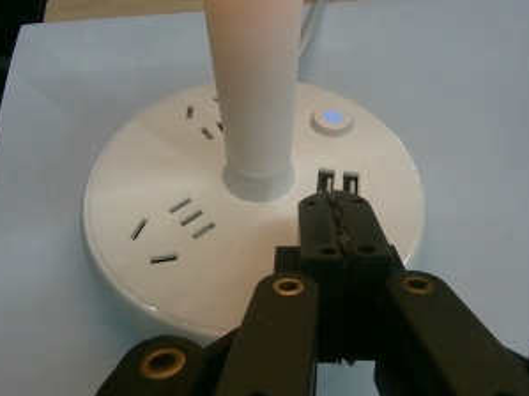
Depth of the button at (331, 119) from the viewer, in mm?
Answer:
It's about 145 mm away.
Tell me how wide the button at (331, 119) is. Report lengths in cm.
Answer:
I'd say 1.6 cm.
